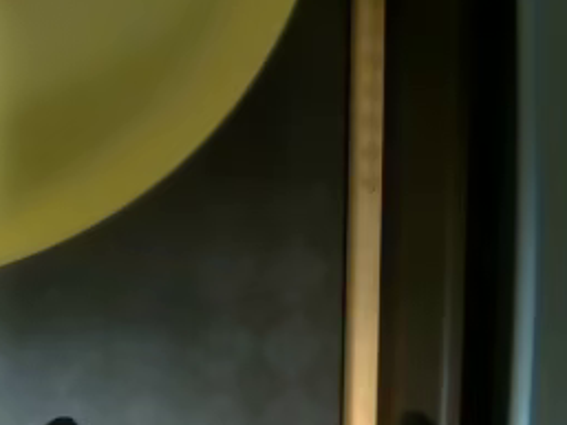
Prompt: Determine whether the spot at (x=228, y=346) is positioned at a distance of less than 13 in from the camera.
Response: yes

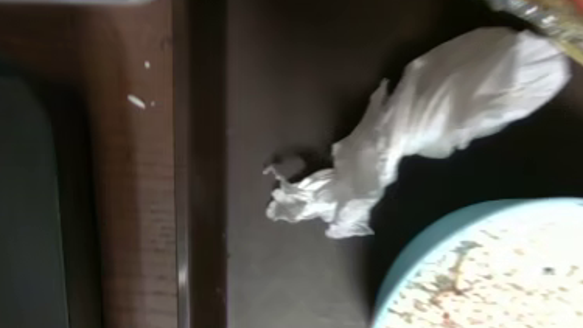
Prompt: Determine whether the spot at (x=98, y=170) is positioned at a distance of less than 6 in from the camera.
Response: no

